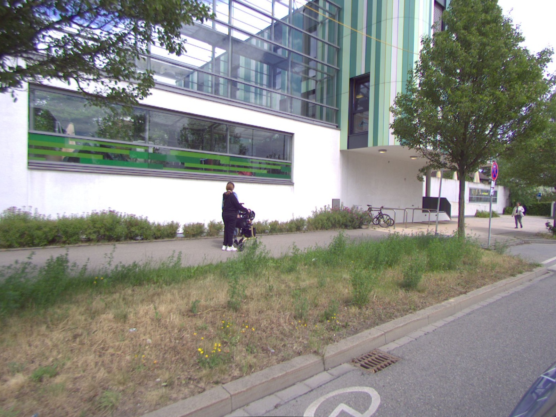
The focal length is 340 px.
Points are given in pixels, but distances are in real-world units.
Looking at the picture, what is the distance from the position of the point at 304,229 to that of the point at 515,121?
23.8 ft

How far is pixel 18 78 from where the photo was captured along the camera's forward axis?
2895 millimetres

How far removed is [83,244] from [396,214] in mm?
16490

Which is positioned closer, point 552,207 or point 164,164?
point 164,164

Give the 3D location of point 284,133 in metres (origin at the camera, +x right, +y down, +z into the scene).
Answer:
(0.29, -3.04, 14.45)

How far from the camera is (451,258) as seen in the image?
24.8ft

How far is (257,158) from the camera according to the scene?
13.6 metres

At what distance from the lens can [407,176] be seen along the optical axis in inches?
811

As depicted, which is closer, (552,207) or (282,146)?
(282,146)

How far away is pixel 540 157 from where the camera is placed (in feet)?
51.2

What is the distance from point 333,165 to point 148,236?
380 inches

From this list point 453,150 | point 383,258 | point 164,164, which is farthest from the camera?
point 164,164

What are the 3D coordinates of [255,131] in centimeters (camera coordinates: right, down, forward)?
(-101, -326, 1522)

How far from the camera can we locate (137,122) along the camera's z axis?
1192 centimetres

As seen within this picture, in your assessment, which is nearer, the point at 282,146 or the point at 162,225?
the point at 162,225

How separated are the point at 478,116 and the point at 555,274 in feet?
12.5

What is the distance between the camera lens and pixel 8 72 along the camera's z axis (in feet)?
8.92

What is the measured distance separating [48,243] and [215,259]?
404 centimetres

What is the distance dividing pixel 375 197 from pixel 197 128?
9.99 m

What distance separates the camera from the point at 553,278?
7.41 m

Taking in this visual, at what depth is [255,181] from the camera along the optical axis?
13.4 metres

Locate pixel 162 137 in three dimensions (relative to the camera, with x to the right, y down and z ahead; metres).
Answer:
(-4.93, -2.94, 14.69)

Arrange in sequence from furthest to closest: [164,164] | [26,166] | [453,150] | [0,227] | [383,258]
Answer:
[164,164] → [453,150] → [26,166] → [0,227] → [383,258]
